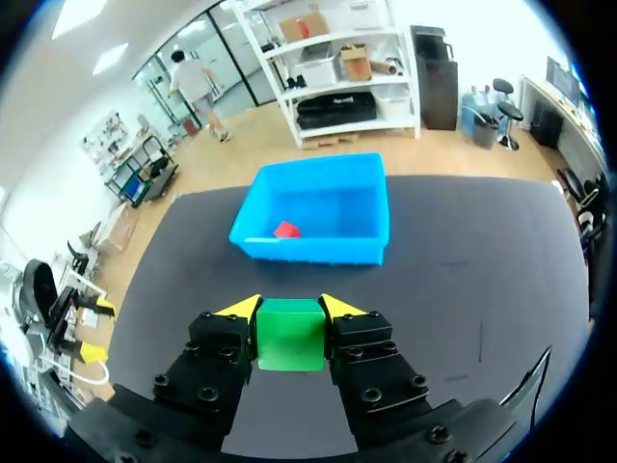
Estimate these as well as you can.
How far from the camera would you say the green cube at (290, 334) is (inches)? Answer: approximately 3.4 in
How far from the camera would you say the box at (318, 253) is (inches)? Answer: approximately 10.8 in
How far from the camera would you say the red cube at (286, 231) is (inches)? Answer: approximately 12.8 in
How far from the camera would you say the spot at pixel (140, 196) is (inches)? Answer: approximately 109.7 in
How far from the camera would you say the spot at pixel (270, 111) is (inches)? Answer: approximately 107.0 in
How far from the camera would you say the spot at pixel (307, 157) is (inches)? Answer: approximately 67.3 in
